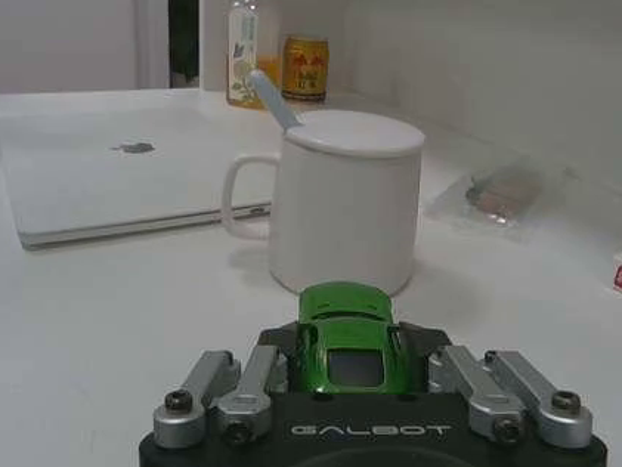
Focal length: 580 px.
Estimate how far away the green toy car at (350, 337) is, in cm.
19.3
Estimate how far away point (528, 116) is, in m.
0.65
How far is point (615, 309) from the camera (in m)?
0.36
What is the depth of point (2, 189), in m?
0.46
